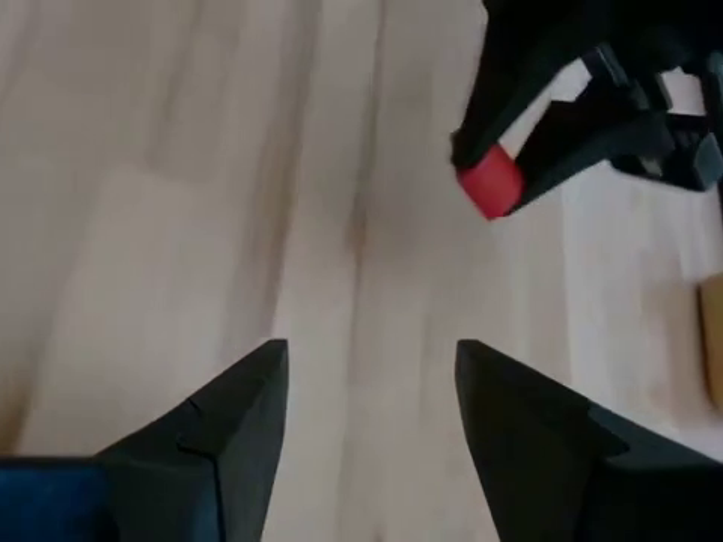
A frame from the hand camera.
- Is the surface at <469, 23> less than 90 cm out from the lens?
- yes
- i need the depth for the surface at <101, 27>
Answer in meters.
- Close to 0.223 m.
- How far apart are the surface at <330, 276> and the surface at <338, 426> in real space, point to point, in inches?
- About 3.1 in apart.
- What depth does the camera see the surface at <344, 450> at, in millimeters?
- That's 246 mm.
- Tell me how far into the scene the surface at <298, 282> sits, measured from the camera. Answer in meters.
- Around 0.254 m.
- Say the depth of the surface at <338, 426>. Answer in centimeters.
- I'd estimate 24.7 cm.
